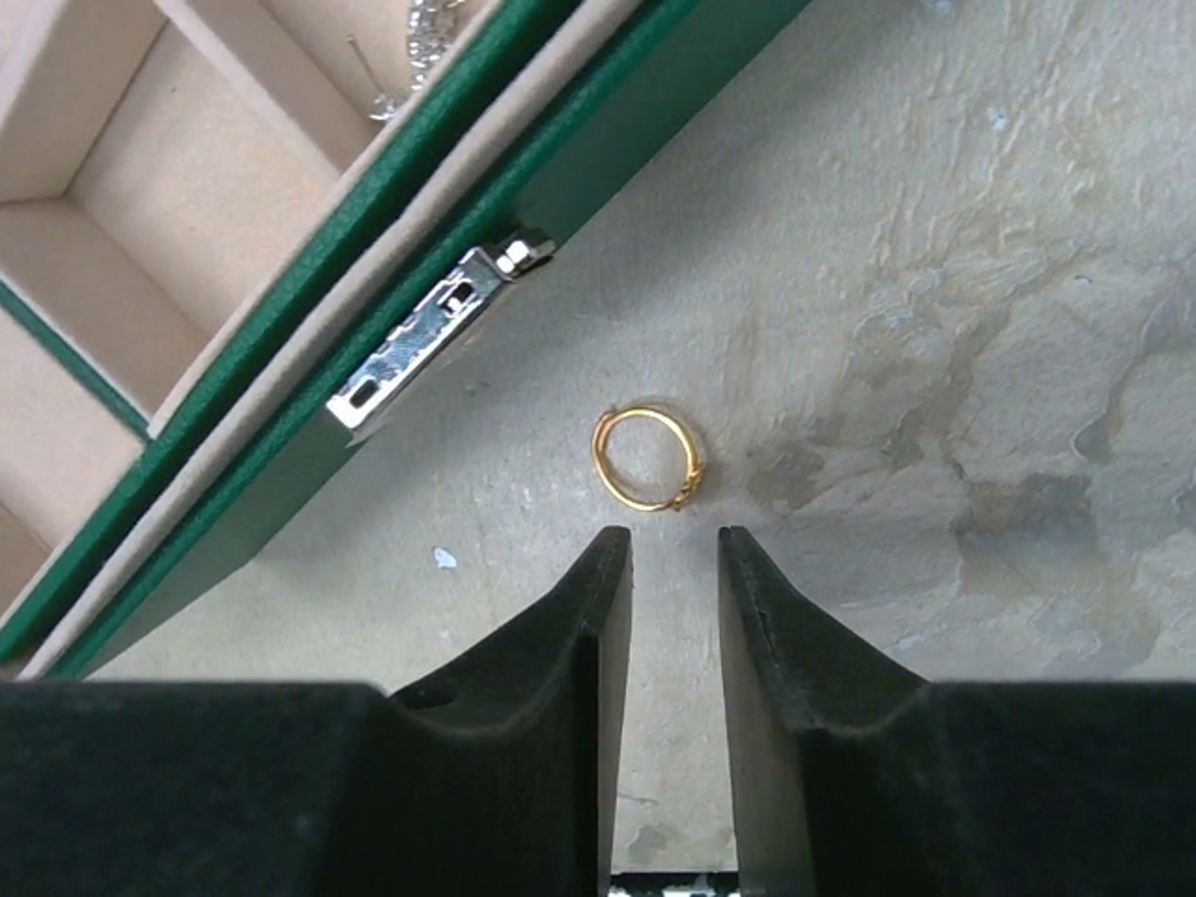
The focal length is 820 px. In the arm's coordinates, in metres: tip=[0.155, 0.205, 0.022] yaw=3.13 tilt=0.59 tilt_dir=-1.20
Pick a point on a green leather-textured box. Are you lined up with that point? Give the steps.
Green leather-textured box: pixel (185, 256)
Spot straight below the gripper: (692, 512)
Error right in the image ≈ -0.067 m
Error up in the image ≈ 0.053 m
Image right, in the arm's axes = (cos(yaw), sin(yaw)) = (cos(3.13), sin(3.13)) = (-1.000, 0.012)
Image up, in the arm's axes = (-sin(yaw), cos(yaw)) = (-0.012, -1.000)
Move = error right × image right + error up × image up = -0.067 × (-1.000, 0.012) + 0.053 × (-0.012, -1.000) = (0.066, -0.054) m
New position = tip + move = (0.155, 0.205) + (0.066, -0.054) = (0.221, 0.151) m
Length of the move = √(0.066² + (-0.054)²) = 0.085 m
Lined up (within 0.02 m)? 0.085 ≥ 0.02, so no
